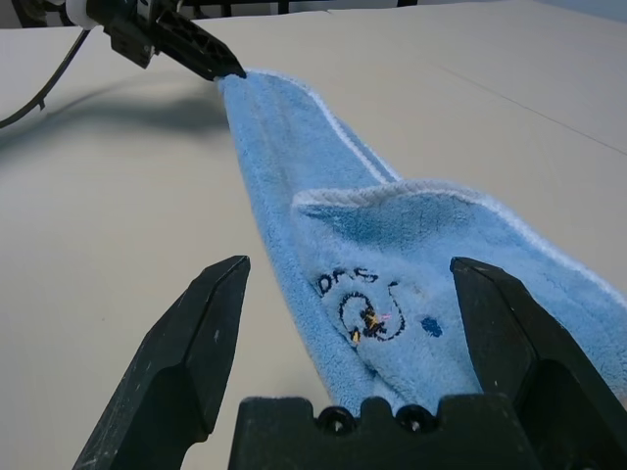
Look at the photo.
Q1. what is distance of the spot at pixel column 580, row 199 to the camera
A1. Close to 32.2 cm.

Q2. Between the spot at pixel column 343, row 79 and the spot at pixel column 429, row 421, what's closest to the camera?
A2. The nearer one is the spot at pixel column 429, row 421.

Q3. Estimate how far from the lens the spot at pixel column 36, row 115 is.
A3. Depth: 36.4 cm.

